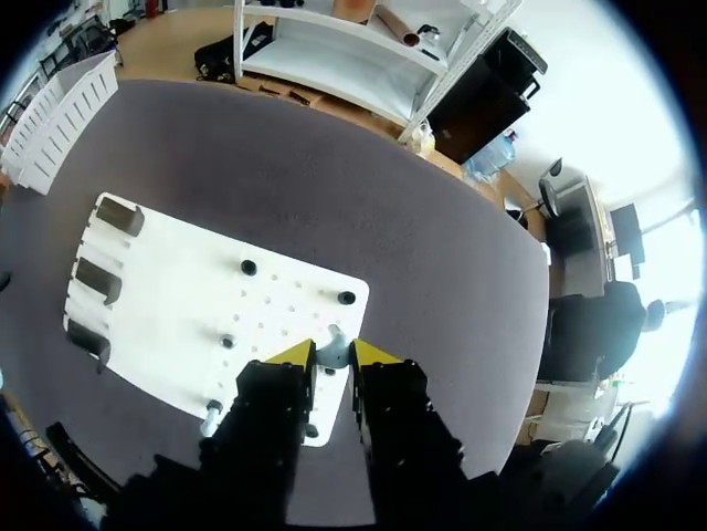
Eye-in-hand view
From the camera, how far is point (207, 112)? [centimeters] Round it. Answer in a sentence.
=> The camera is 20 centimeters from point (207, 112).
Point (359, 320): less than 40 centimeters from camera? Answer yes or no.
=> Yes.
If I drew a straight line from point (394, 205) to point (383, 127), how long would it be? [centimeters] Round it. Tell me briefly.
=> Just about 128 centimeters.
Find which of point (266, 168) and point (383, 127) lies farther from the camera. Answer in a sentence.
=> The more distant is point (383, 127).
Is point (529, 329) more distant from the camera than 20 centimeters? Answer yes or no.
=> Yes.
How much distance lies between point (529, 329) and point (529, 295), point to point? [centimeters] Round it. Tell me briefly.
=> Somewhere around 5 centimeters.
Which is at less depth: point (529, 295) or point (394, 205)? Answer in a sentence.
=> Point (394, 205) sits closer.
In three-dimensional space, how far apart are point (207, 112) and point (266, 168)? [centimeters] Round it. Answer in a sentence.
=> They're about 12 centimeters apart.
